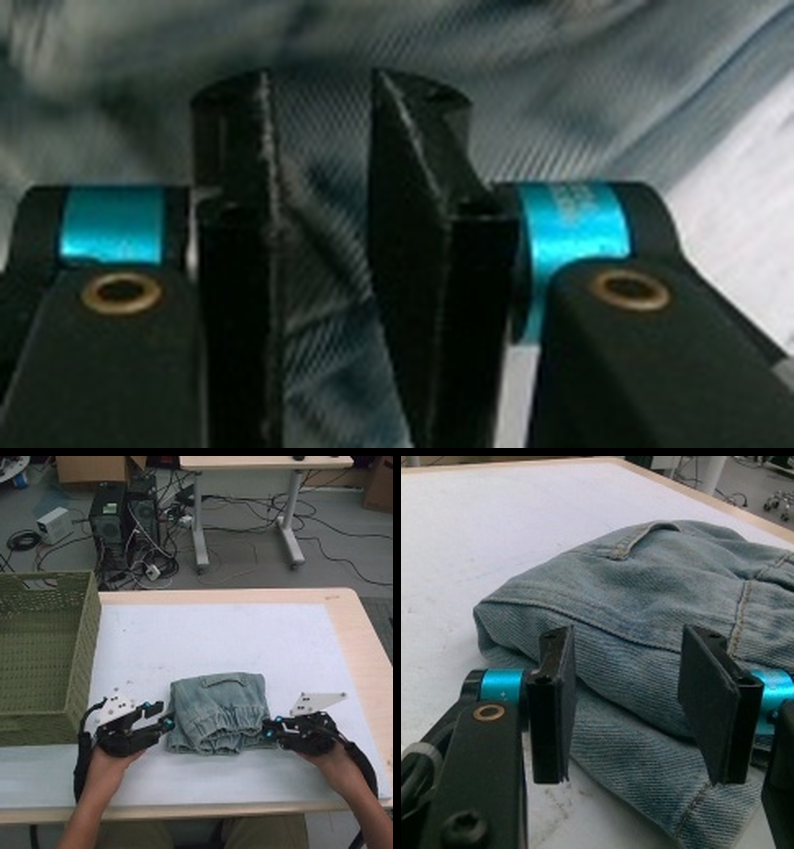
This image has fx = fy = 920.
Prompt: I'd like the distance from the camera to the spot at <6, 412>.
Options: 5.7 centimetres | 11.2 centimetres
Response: 5.7 centimetres

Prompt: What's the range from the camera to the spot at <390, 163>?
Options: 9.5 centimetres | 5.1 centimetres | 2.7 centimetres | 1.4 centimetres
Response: 9.5 centimetres

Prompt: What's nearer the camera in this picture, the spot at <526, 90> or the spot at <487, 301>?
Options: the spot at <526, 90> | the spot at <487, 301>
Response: the spot at <487, 301>

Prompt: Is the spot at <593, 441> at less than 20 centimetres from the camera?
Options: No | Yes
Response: Yes

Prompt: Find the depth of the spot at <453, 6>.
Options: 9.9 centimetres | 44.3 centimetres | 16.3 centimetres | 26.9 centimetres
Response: 9.9 centimetres

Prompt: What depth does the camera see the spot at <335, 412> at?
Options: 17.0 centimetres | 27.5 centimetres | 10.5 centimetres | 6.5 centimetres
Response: 10.5 centimetres

